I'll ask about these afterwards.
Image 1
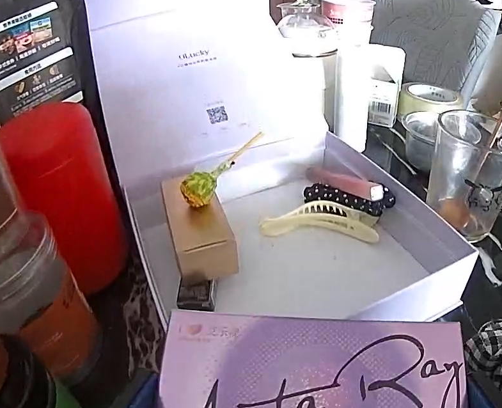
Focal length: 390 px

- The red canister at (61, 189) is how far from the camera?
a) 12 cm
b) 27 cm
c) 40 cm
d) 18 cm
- b
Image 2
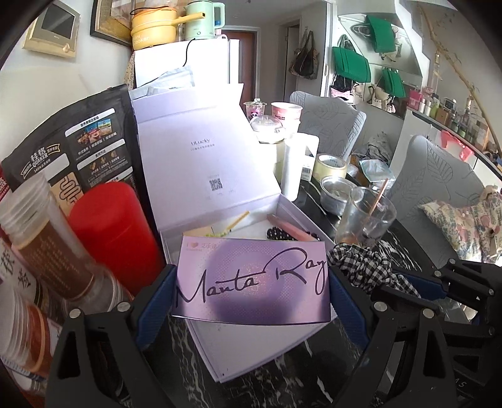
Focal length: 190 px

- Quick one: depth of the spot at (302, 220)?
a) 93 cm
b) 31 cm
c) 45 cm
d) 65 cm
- b
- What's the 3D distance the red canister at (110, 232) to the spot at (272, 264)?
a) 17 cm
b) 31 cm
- a
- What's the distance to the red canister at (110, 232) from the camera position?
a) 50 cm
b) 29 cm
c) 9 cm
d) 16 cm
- d
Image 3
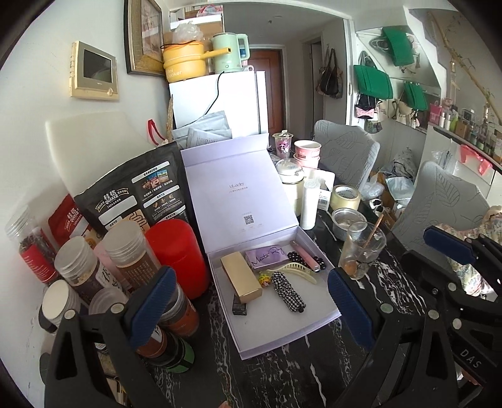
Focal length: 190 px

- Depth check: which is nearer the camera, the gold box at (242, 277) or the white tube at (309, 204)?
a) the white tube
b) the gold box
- b
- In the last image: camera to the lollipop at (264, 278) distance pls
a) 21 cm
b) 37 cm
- b
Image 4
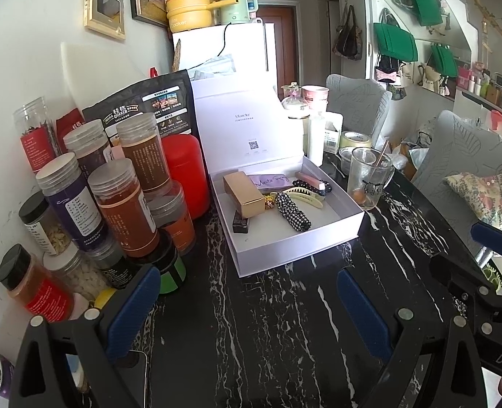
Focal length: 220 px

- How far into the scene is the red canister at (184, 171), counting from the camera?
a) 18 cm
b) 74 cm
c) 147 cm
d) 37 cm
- d
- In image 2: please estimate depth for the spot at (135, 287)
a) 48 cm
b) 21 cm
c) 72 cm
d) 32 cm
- b
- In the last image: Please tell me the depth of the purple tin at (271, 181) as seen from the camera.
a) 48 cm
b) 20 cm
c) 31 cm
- a
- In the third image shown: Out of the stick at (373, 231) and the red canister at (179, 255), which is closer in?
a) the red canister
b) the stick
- a
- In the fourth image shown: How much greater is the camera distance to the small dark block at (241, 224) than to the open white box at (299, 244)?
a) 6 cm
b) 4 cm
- a
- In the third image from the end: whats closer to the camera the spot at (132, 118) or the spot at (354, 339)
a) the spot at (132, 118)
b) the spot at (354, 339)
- b
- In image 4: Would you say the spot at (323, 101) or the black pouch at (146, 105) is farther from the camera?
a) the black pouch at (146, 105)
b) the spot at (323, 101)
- b
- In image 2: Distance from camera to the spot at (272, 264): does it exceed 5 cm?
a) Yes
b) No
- a
